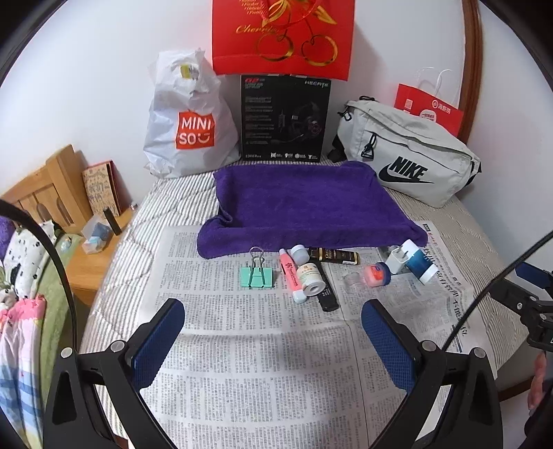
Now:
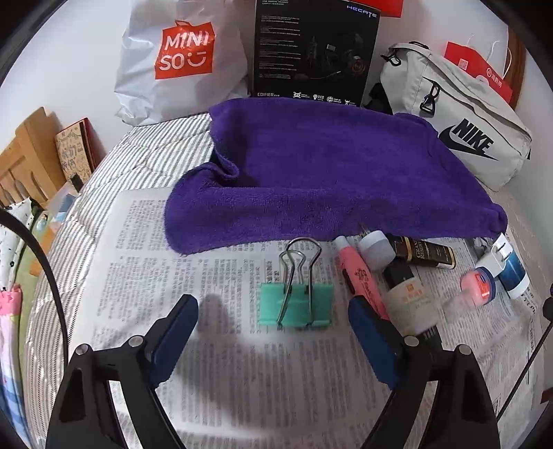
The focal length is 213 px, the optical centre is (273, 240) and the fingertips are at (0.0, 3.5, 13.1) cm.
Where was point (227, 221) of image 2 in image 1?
[227, 243]
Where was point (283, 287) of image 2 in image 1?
[250, 269]
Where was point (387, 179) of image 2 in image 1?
[322, 215]
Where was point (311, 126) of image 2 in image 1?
[278, 183]
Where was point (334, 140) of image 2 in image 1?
[292, 192]
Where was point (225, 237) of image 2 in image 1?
[226, 251]
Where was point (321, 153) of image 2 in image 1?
[281, 202]
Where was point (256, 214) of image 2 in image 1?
[240, 240]
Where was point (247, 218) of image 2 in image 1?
[236, 242]
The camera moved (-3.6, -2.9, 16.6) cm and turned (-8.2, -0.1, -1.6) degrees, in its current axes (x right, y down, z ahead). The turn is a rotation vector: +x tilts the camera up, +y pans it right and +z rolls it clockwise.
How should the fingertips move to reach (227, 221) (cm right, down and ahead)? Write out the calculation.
Match in image 1: (227, 243)
Lens distortion: too large to triangulate
Estimated depth ≈ 13.6 cm
Right of the camera = (x - centre x) · depth / focal length = (227 - 273) · 13.6 / 213 = -2.9 cm
Down from the camera = (y - centre y) · depth / focal length = (221 - 240) · 13.6 / 213 = -1.2 cm
From the fingertips = (right, down, depth) - fingertips = (-2.9, -1.2, 13.6) - (0.0, 3.5, 13.1) = (-2.9, -4.7, 0.5) cm
Between the fingers? no
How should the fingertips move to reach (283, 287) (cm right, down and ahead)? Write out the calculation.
Match in image 1: (250, 269)
Lens distortion: small
With the camera's turn undone = (250, 269) rotated by (8.2, 0.1, 1.6) degrees = (250, 238)
Parallax in y = 238 - 287 = -49 px
Pixels from centre = 238 - 240 = -2 px
Depth = (focal length · move down - pixels from centre · move ahead) / parallax = (213 · (-2.9) - (-2) · 16.6) / (-49) = (-617.7 - (-33.2)) / (-49) = -584.5 / (-49) = 11.9 cm
Right of the camera = (x - centre x) · depth / focal length = (283 - 273) · 11.9 / 213 = 0.6 cm
Down from the camera = (y - centre y) · depth / focal length = (287 - 240) · 11.9 / 213 = 2.6 cm
From the fingertips = (right, down, depth) - fingertips = (0.6, 2.6, 11.9) - (0.0, 3.5, 13.1) = (0.6, -0.9, -1.2) cm
Between the fingers? maybe
